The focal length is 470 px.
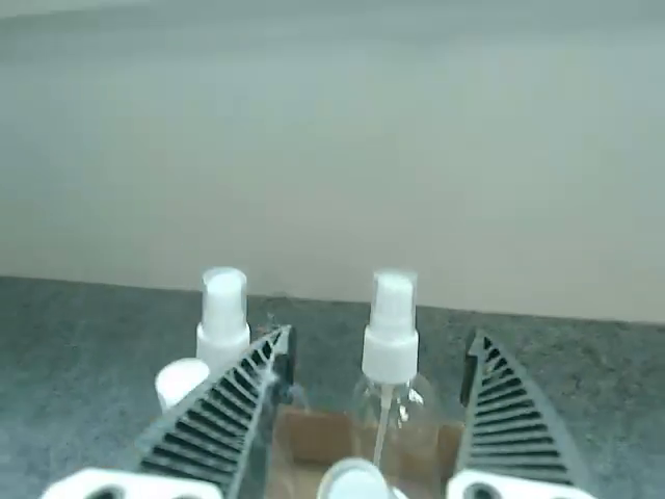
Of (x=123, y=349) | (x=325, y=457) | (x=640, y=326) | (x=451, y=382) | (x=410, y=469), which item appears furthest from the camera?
(x=123, y=349)

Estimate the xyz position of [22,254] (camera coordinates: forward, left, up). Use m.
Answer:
(0.488, 0.335, -0.004)

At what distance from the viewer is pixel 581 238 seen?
1.106 ft

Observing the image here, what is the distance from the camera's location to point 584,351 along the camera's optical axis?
337 mm

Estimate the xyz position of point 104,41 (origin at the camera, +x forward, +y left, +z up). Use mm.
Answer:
(349, 178, 155)

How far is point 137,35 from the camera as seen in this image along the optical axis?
34.0 cm

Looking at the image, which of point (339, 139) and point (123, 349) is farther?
point (123, 349)

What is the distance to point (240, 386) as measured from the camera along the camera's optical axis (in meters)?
0.10

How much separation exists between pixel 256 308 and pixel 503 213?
0.22m

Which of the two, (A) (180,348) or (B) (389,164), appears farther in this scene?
(A) (180,348)

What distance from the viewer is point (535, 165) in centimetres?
31.9

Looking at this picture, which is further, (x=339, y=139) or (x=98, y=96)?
(x=98, y=96)

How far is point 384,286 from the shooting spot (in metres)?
0.18

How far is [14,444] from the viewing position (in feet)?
1.03

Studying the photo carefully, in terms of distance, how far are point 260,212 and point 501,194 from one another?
7.56 inches

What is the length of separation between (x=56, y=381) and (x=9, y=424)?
0.141 feet

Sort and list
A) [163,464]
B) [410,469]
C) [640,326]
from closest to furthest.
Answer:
1. [163,464]
2. [410,469]
3. [640,326]

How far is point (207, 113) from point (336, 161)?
0.347ft

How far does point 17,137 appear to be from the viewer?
41.6 centimetres

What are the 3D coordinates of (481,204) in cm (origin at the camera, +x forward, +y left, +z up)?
(34.2, -10.0, 3.3)

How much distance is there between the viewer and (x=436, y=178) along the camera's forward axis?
0.34m

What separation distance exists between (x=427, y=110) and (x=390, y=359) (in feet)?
0.64

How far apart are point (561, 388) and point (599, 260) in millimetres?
98
